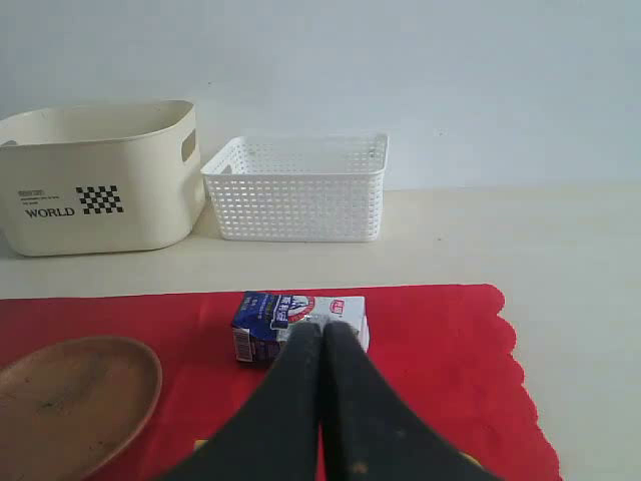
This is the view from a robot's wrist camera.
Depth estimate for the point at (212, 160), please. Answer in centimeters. approx. 60.4 cm
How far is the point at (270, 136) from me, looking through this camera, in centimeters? approx. 67.5 cm
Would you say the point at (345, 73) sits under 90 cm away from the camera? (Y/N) Y
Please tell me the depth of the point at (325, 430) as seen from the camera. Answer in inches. approx. 4.0 in
